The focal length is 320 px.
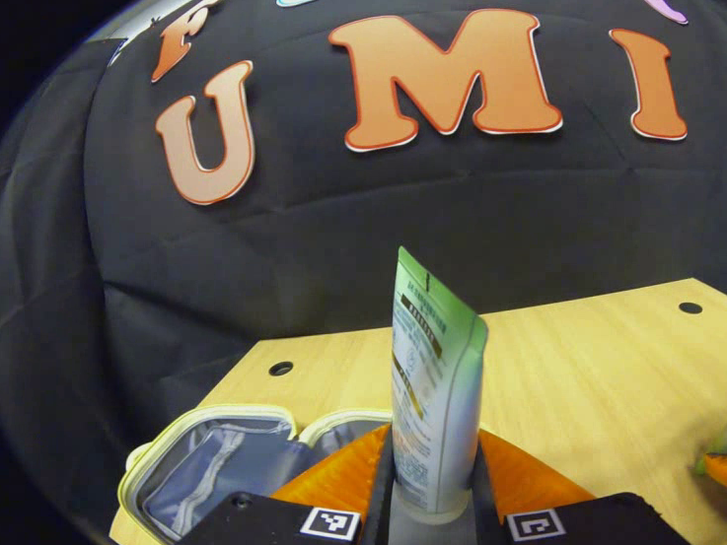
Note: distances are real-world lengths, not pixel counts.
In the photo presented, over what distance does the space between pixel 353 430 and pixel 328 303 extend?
1.240 ft

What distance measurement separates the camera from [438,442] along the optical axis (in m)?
0.086

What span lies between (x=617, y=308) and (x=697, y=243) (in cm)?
32.7

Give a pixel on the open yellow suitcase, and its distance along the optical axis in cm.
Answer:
(218, 451), 33.7 cm

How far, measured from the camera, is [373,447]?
0.113m

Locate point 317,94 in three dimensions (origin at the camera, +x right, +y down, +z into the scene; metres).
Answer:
(-0.104, -0.365, 0.488)

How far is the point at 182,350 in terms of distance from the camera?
774 mm

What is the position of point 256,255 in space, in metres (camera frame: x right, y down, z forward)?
(-0.236, -0.044, 0.668)

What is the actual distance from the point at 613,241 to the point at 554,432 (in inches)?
18.01

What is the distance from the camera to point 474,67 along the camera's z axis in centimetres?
40.5

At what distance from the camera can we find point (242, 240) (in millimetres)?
660

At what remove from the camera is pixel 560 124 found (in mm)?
421

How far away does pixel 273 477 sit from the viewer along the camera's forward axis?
0.263 m

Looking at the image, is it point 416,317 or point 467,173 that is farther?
point 467,173

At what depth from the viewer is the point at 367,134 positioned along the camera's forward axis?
499 millimetres

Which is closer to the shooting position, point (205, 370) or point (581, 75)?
point (581, 75)

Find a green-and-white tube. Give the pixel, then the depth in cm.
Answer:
(435, 385), 8.5 cm

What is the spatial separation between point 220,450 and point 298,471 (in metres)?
0.155

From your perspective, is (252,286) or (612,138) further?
(252,286)
